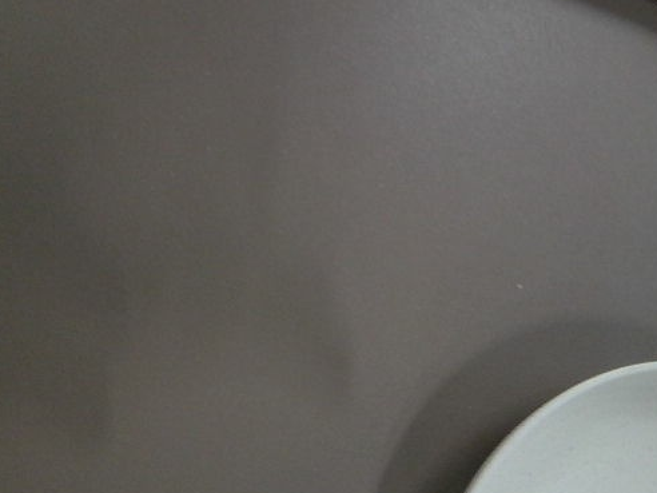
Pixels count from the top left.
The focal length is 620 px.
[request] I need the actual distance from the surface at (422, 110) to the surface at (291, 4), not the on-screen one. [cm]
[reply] 6.4 cm
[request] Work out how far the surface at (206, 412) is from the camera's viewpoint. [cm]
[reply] 21.3 cm
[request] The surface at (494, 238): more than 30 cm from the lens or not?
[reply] no
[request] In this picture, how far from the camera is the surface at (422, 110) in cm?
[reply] 24.5 cm
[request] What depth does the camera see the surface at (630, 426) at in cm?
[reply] 24.2 cm
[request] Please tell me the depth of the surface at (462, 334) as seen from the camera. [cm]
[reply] 23.7 cm
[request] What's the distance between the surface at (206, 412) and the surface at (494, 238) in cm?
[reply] 12.7 cm
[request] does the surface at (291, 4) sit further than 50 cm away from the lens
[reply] no
